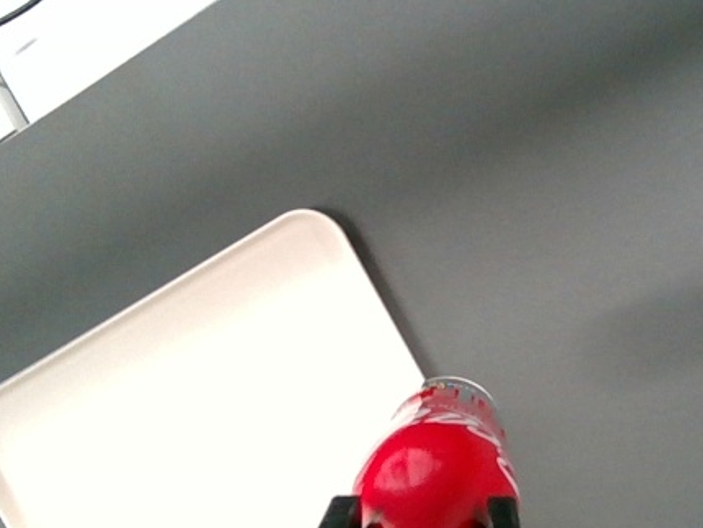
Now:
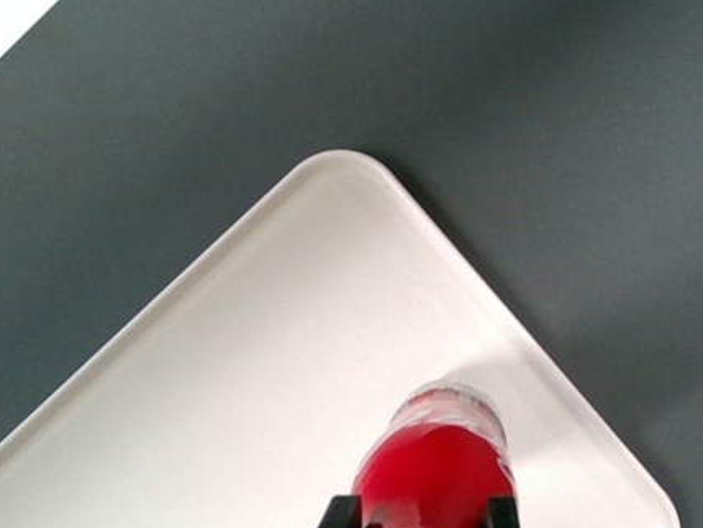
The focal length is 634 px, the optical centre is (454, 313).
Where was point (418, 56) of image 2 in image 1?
[375, 158]
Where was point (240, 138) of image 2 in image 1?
[245, 185]
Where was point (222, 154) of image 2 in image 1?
[231, 194]
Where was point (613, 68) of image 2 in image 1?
[502, 198]
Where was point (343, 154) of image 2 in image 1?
[313, 214]
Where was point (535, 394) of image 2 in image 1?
[406, 399]
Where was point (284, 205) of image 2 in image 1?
[267, 239]
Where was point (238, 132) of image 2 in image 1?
[245, 180]
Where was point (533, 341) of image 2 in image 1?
[411, 366]
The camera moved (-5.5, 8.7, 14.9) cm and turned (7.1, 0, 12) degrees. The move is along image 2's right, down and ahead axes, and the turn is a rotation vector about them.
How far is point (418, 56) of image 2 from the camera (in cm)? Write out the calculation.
Same point in image 1: (375, 158)
Lens distortion: small
With the camera's turn undone = (375, 158) rotated by (-7.1, 0, -12) degrees = (355, 258)
Disparity in y = 258 - 56 = 202 px
Pixels from centre = 258 - 313 = -55 px
Depth = (focal length * move down - pixels from centre * move ahead) / disparity = (634 * 8.7 - (-55) * 14.9) / 202 = (5515.8 - (-819.5)) / 202 = 6335.3 / 202 = 31.4 cm
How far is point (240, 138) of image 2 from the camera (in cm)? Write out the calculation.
Same point in image 1: (245, 185)
Lens distortion: small
With the camera's turn undone = (245, 185) rotated by (-7.1, 0, -12) degrees = (234, 310)
Disparity in y = 310 - 138 = 172 px
Pixels from centre = 310 - 313 = -3 px
Depth = (focal length * move down - pixels from centre * move ahead) / disparity = (634 * 8.7 - (-3) * 14.9) / 172 = (5515.8 - (-44.7)) / 172 = 5560.5 / 172 = 32.3 cm
